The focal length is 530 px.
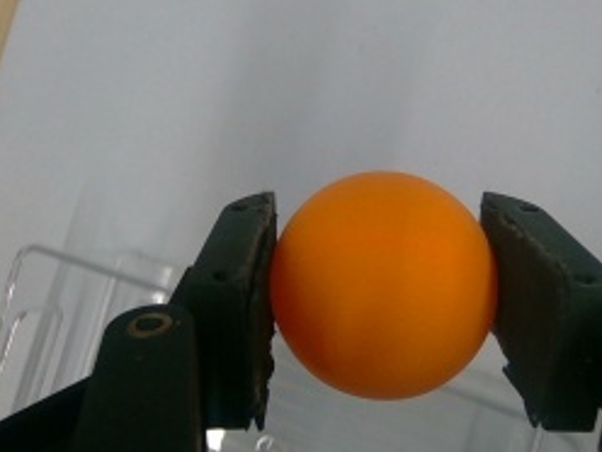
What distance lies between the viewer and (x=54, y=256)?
347mm

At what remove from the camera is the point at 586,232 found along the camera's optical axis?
0.256 m

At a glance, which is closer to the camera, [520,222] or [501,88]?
[520,222]

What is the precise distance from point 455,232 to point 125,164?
29.4cm

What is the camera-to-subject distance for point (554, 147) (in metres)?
0.262

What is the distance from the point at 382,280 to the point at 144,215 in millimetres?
280

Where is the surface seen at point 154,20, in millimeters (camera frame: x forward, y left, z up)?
(335, 93, 131)

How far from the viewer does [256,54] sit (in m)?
0.313

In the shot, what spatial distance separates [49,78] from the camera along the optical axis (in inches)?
14.01

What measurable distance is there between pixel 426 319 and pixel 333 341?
1.3 cm

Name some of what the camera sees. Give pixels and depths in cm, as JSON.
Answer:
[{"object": "small smooth orange ball", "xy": [382, 283], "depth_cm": 7.2}]

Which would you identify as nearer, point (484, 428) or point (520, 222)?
point (520, 222)

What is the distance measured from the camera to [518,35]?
269 mm

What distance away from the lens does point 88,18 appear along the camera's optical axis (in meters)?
0.349

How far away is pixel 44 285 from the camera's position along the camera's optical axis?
34.9 centimetres

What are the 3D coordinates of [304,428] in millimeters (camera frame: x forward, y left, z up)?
(293, -3, -110)

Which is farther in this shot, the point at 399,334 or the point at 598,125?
the point at 598,125

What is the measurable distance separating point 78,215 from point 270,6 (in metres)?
0.178
